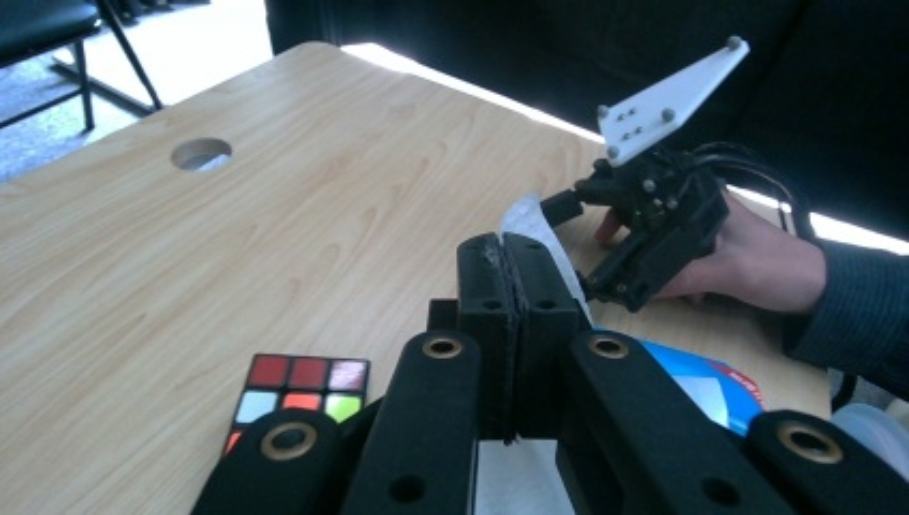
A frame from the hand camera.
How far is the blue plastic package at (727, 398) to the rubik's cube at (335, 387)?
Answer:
17.6 cm
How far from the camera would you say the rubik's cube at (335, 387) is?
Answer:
21.4 cm
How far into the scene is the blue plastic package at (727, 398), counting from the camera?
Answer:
20.5 cm
